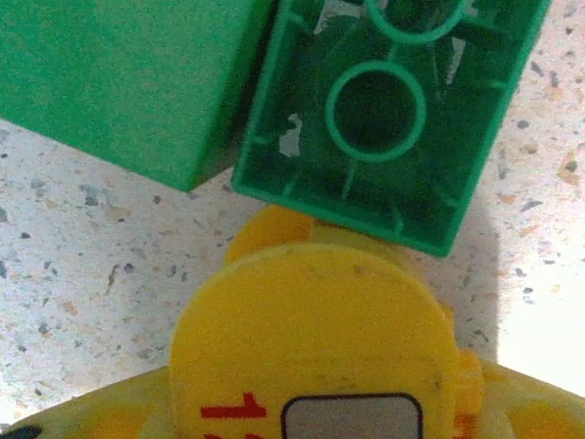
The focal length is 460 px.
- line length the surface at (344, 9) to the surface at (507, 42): 2.8 centimetres
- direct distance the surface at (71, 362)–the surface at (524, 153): 10.3 centimetres
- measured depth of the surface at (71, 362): 10.3 centimetres
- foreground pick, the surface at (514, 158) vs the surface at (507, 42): The surface at (507, 42)
